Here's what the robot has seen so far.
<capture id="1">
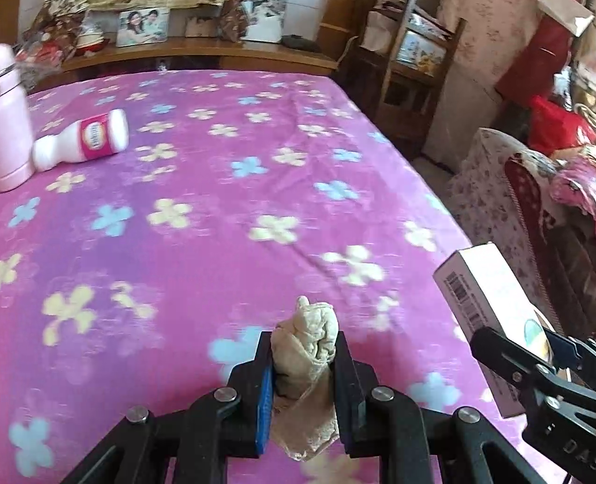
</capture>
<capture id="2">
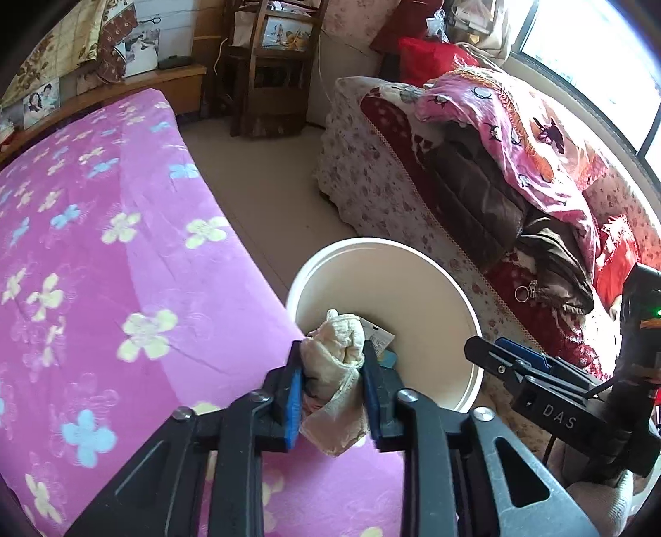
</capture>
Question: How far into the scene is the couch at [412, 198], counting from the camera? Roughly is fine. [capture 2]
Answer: 58 centimeters or so.

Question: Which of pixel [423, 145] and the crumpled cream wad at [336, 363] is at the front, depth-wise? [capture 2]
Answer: The crumpled cream wad at [336, 363] is closer.

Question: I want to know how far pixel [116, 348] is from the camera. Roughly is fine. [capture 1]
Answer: Maybe 14 centimeters.

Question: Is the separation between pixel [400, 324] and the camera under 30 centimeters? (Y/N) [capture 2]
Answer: N

